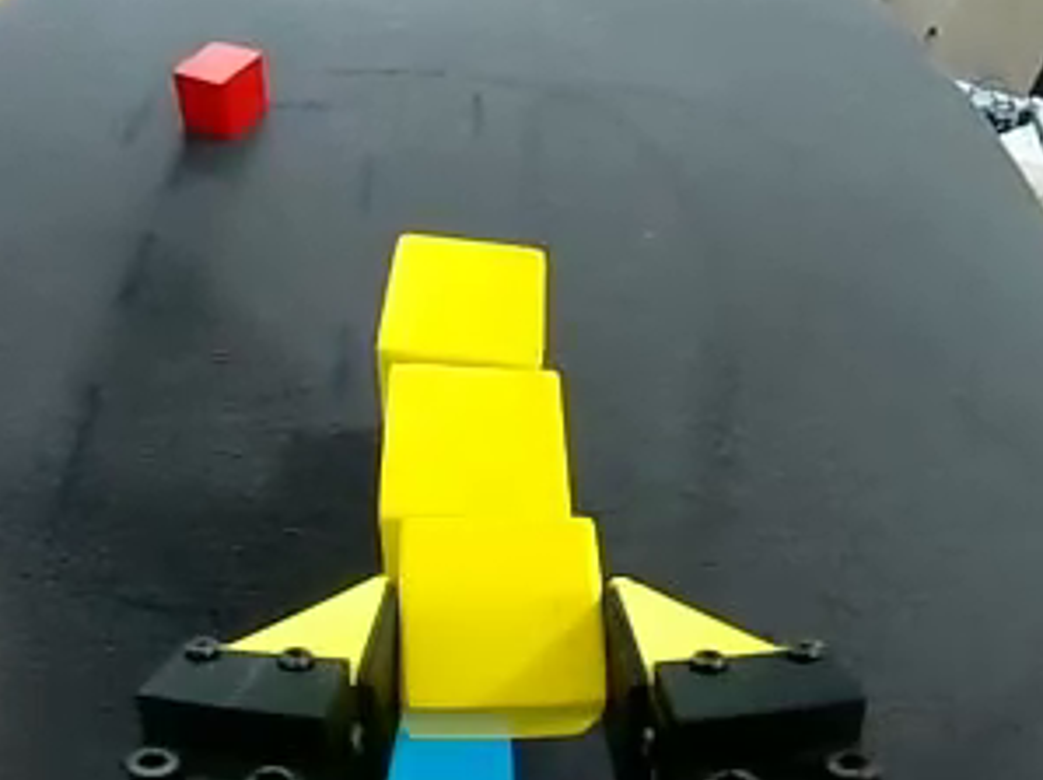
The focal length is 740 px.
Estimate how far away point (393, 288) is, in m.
0.142
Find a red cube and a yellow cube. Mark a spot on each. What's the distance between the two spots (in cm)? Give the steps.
Red cube: pixel (222, 82), depth ≈ 29.0 cm
Yellow cube: pixel (477, 435), depth ≈ 12.3 cm
Gap across the image ≈ 16.6 cm
Depth gap = 29.0 − 12.3 = 16.7 cm
Total distance = √(gap across the image² + depth gap²) = √(16.6² + 16.7²) = 23.5 cm
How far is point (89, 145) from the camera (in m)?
0.303
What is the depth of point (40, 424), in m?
0.208
